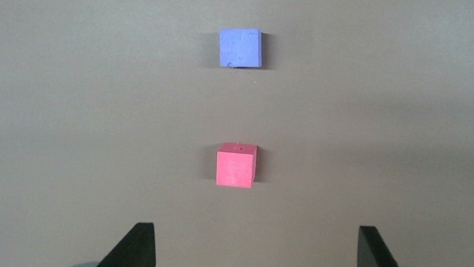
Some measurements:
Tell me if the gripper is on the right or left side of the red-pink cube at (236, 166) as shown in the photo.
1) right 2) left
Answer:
1)
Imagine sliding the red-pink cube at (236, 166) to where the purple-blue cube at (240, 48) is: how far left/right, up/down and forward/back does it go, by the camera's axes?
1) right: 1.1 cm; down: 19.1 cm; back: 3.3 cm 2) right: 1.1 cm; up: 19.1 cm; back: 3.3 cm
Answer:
2)
